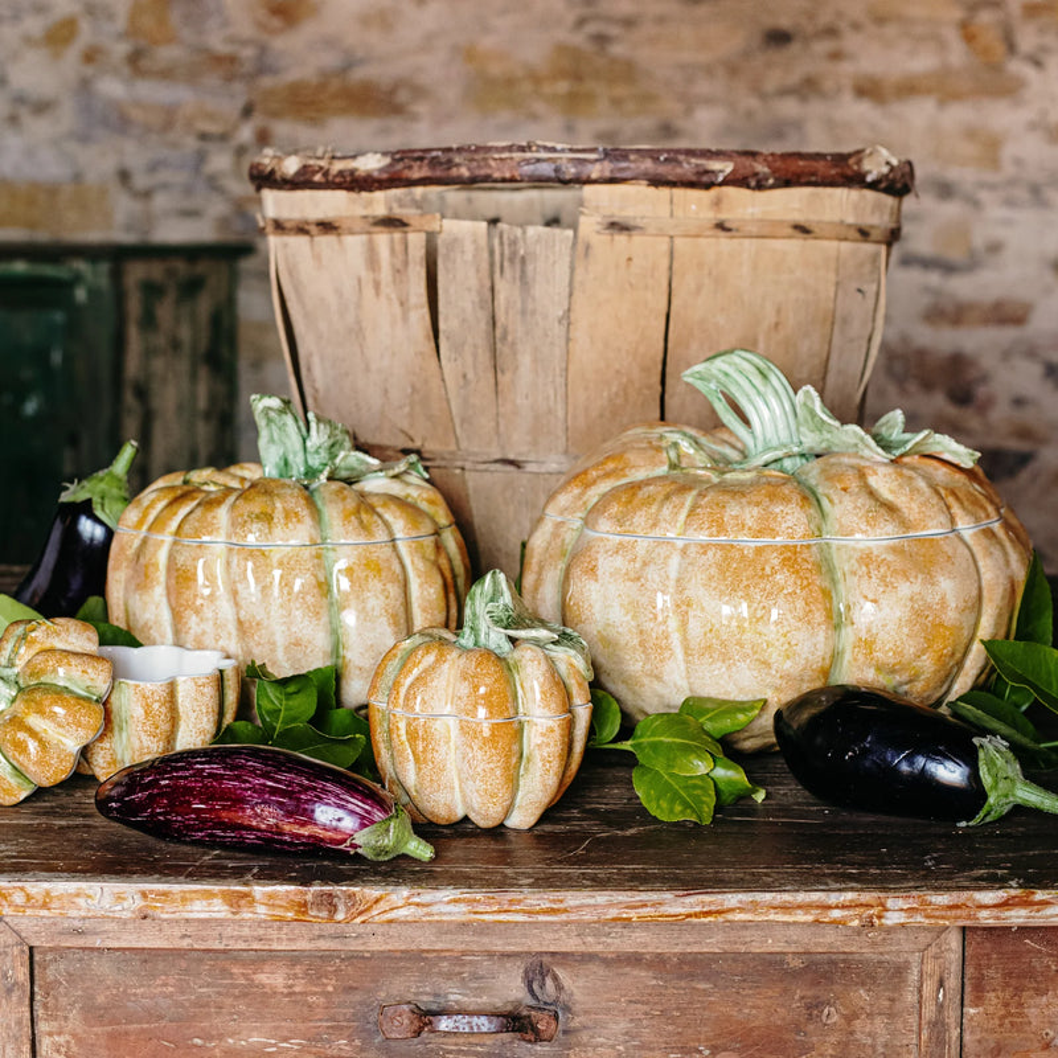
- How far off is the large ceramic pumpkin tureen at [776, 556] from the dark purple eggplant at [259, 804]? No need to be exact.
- About 0.4 metres.
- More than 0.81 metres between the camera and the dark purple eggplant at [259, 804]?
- yes
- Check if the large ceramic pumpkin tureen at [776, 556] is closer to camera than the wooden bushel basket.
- yes
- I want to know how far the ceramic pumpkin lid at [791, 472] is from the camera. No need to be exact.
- I'd say 1.3 metres.
